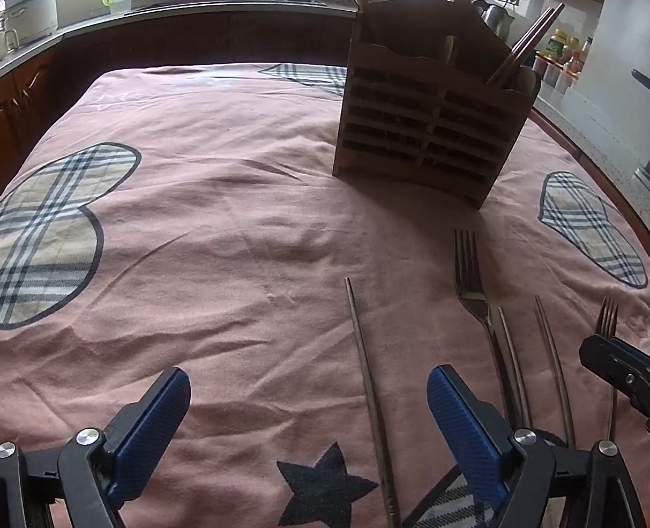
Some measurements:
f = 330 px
Please identify which of the surface at (x=402, y=140) and the surface at (x=440, y=517) is nearest the camera. the surface at (x=440, y=517)
I'm checking: the surface at (x=294, y=198) further than 10 cm from the camera? yes
What distance is the surface at (x=272, y=325) from the camera at (cm)? A rough figure will do. ~17 cm
Of the two, the surface at (x=102, y=62) and the surface at (x=22, y=300), which is closest to the camera? the surface at (x=22, y=300)
distance the surface at (x=294, y=198) and the surface at (x=272, y=325)
Report lengths in cm. A rough figure will do. ~11 cm
How far does the surface at (x=22, y=300) sit from the surface at (x=440, y=517) (cm)? A rough figure will do. ~27 cm
Range to the surface at (x=454, y=188) (cm)? A rough figure will do. ~27 cm
